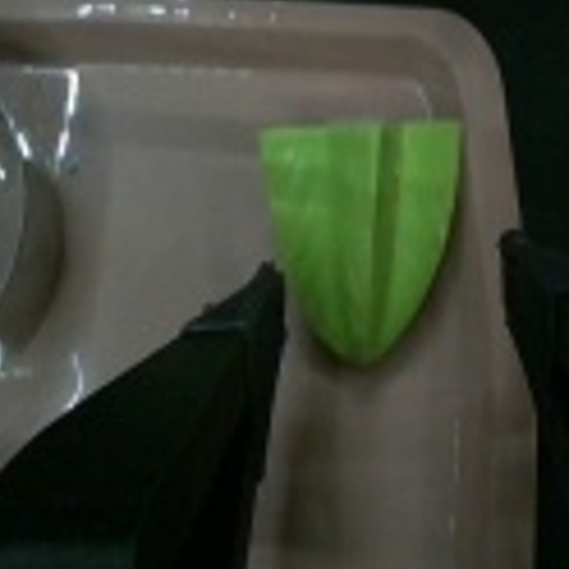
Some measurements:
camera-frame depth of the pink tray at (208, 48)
7.3 inches
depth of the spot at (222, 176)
7.3 inches
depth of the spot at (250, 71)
7.3 inches
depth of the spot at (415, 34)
7.0 inches
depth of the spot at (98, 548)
3.0 inches
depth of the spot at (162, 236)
7.2 inches
